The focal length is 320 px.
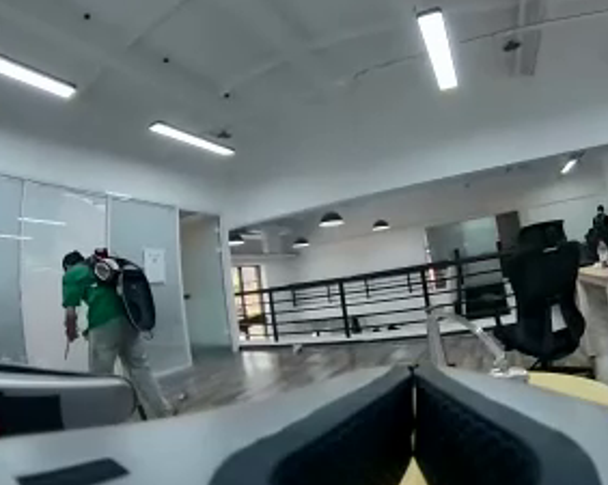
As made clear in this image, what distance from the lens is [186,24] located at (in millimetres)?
3233

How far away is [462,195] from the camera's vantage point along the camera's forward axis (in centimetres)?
512.4

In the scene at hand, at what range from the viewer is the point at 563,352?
150.7cm

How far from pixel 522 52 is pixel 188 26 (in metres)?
3.988

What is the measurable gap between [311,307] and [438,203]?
2.815 meters

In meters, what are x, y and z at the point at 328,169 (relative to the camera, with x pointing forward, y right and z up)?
(5.030, 0.358, 1.136)

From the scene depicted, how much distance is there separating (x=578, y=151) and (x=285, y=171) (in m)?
4.480

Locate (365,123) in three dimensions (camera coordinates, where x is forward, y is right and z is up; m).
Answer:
(4.678, 0.868, 1.795)

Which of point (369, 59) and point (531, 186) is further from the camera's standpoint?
point (531, 186)

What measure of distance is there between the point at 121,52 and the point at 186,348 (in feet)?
13.063

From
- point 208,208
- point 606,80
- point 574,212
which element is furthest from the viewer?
point 208,208

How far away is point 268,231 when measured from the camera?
20.651 feet

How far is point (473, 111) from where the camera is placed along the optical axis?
3815 mm

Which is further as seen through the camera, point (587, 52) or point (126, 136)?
point (126, 136)

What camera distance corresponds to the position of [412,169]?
169.95 inches

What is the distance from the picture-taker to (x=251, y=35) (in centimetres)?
345.5

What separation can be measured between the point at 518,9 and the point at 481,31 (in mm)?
514

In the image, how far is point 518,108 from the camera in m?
3.472

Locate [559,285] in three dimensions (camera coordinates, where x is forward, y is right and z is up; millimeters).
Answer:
(1522, 1467, -297)

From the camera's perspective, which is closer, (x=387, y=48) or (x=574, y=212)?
(x=387, y=48)

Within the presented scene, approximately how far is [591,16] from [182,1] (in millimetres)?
3991

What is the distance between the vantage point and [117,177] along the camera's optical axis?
459.3 centimetres

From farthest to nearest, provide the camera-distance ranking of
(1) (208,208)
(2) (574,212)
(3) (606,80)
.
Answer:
(1) (208,208) > (2) (574,212) > (3) (606,80)
